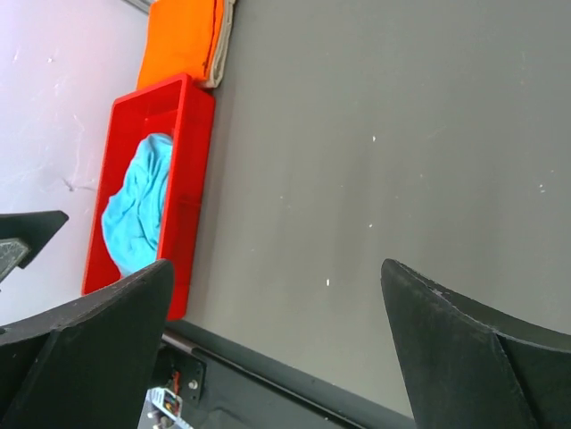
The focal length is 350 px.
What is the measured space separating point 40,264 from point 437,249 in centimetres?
78.3

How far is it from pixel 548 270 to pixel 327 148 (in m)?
0.278

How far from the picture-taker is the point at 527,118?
1.067 ft

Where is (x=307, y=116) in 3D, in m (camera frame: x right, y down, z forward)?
(0.031, -0.145, 0.502)

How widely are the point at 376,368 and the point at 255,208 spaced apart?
282mm

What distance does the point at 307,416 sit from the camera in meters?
0.432

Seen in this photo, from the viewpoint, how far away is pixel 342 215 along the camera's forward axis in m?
0.442

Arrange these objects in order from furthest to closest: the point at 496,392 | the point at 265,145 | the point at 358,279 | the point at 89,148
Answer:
the point at 89,148 → the point at 265,145 → the point at 358,279 → the point at 496,392

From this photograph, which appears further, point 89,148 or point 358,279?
point 89,148

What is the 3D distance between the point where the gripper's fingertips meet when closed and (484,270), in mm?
268

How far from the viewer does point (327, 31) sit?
0.499m

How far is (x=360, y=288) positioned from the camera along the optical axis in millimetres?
412

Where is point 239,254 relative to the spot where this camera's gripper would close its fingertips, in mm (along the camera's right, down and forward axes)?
(-69, 38, 405)

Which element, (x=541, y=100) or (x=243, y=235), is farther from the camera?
(x=243, y=235)

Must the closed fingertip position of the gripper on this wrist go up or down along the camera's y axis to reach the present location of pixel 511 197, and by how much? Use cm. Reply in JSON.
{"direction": "up", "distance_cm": 3.9}

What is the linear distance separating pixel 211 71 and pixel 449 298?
62.3cm

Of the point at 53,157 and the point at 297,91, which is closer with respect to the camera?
the point at 297,91

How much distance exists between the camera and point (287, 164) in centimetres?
51.4

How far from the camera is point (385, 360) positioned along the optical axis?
38.2 cm

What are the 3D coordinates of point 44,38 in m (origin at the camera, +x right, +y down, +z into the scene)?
(-0.500, -0.369, 0.715)

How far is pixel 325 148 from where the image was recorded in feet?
1.554

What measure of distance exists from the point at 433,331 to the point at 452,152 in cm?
31.4

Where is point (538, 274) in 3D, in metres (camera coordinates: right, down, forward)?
(0.223, 0.050, 0.304)

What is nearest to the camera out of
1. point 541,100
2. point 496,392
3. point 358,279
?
point 496,392

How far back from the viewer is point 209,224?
613 millimetres

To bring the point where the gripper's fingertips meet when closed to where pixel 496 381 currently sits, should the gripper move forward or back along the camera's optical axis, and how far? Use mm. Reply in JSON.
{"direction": "back", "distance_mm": 79}

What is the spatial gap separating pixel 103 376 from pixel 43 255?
2.650ft
